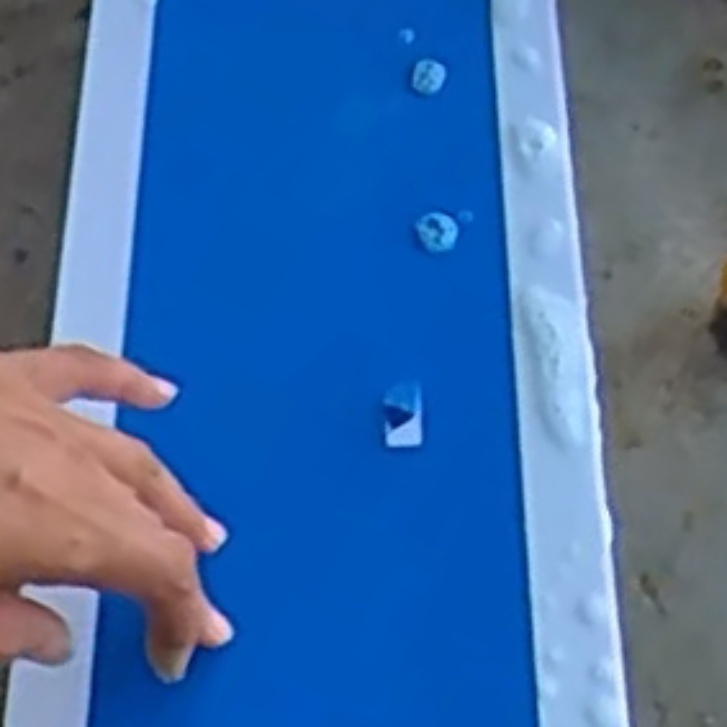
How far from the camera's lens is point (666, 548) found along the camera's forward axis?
1.817 feet

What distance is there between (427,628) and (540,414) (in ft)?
0.371

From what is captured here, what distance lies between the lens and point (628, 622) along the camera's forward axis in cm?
53.8

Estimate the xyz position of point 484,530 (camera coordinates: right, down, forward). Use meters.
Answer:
(0.046, 0.063, 0.614)

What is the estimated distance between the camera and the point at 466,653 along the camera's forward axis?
632 millimetres

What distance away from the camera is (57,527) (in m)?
0.449

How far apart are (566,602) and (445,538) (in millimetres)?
105

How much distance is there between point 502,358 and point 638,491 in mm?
72

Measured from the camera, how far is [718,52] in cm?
66.8

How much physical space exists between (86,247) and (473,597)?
20.5 centimetres

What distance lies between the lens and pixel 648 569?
552 millimetres

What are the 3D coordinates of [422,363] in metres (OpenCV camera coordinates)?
(0.023, 0.000, 0.630)

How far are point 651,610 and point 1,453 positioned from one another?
0.227 metres

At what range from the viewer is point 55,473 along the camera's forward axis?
0.455 metres

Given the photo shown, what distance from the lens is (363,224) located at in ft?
2.155

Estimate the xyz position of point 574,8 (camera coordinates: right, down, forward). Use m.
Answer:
(0.093, -0.156, 0.690)

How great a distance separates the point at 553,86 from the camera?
0.650 metres
